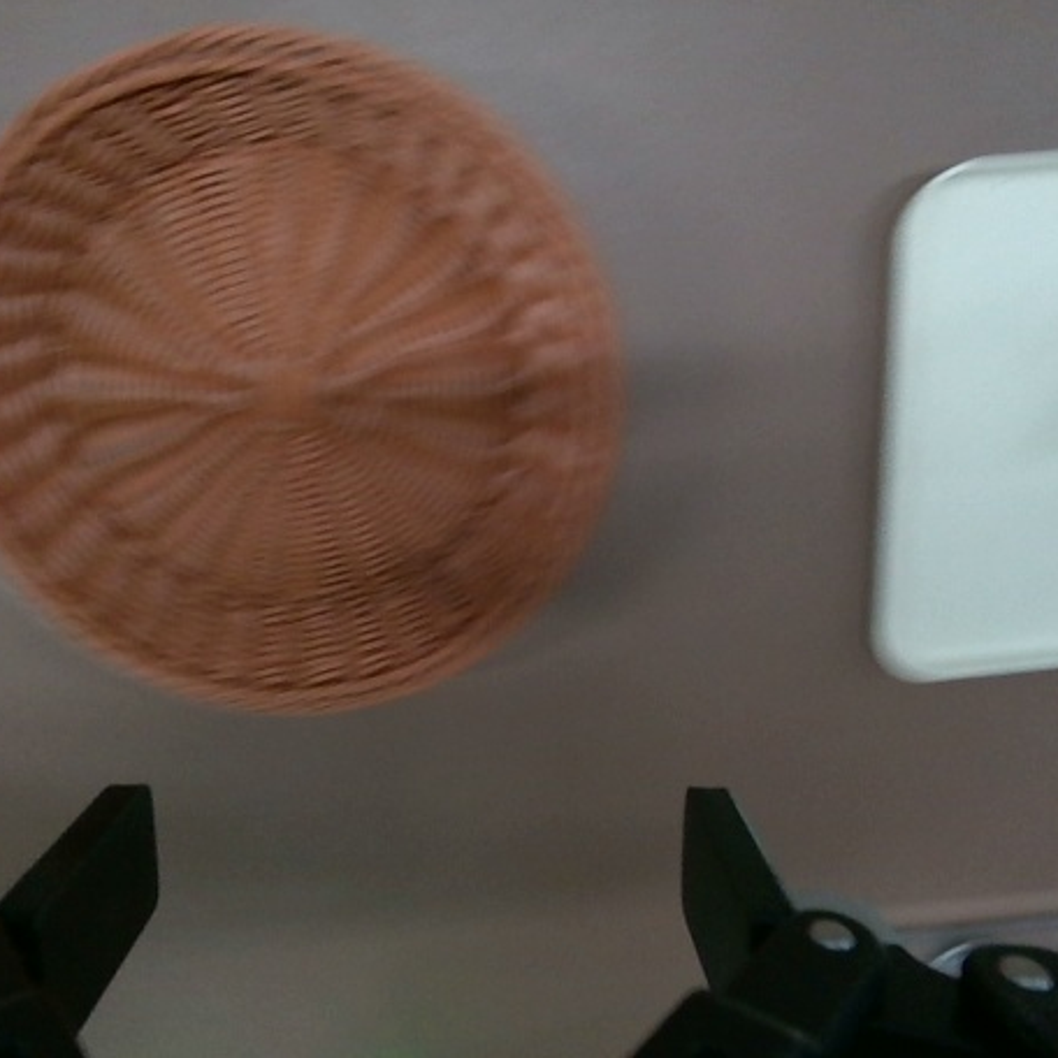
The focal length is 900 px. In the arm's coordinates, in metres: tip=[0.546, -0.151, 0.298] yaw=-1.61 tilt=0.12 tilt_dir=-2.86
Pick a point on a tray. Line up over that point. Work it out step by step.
Tray: pixel (1042, 409)
Going straight down, the gripper lands at: (441, 460)
Gap right in the picture: about 0.306 m
Gap up in the picture: about 0.017 m
Picture right, in the arm's axes = (cos(yaw), sin(yaw)) = (cos(-1.61), sin(-1.61)) = (-0.039, -0.999)
Picture up, in the arm's axes = (-sin(yaw), cos(yaw)) = (0.999, -0.039)
Move = gap right * picture right + gap up * picture up = 0.306 * (-0.039, -0.999) + 0.017 * (0.999, -0.039) = (0.005, -0.306) m
New position = tip + move = (0.546, -0.151) + (0.005, -0.306) = (0.551, -0.457) m
Length of the move = sqrt(0.005^2 + (-0.306)^2) = 0.306 m
Already lined up (within 0.02 m)? 0.306 >= 0.02, so no
